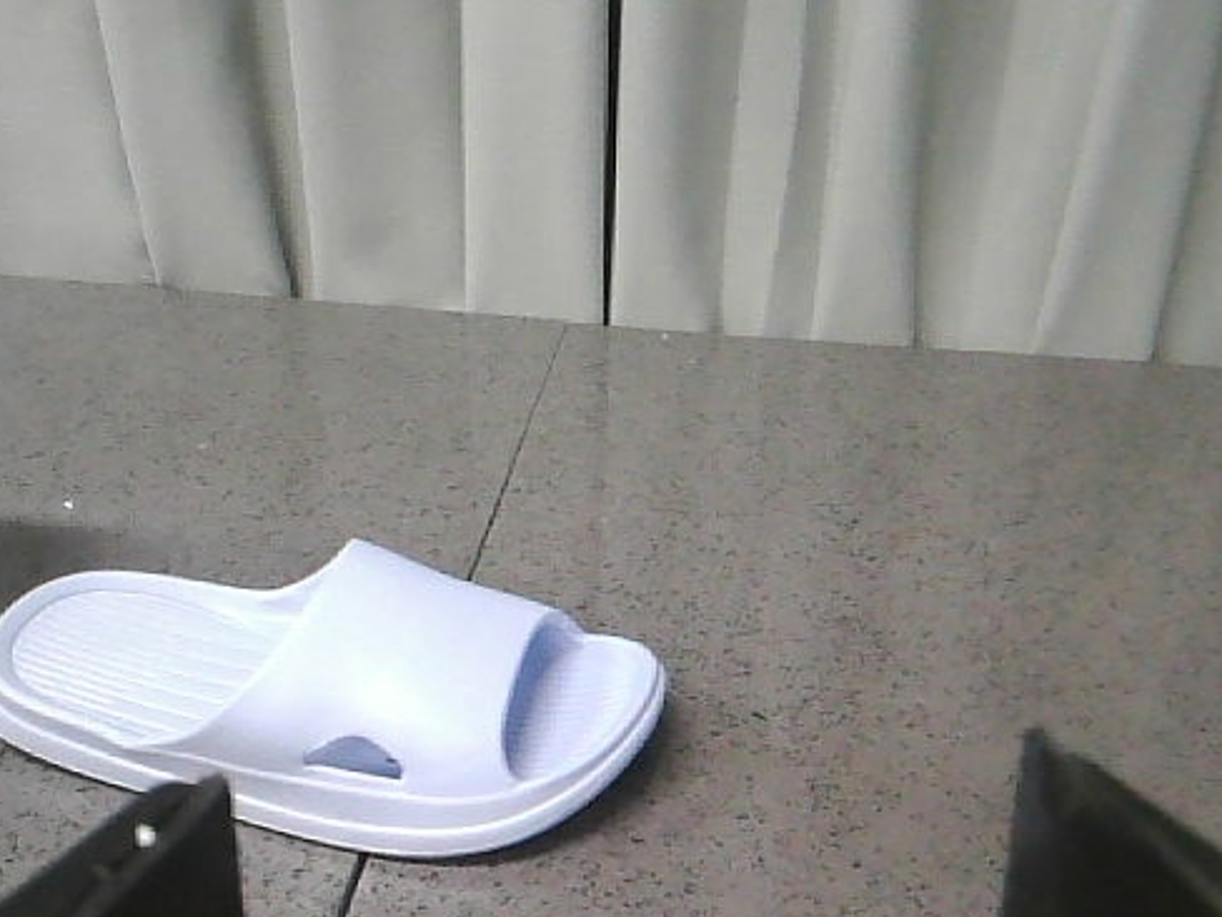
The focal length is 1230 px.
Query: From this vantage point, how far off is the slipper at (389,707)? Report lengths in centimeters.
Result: I'd say 39.5 centimeters.
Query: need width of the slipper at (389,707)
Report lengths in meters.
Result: Looks like 0.102 meters.
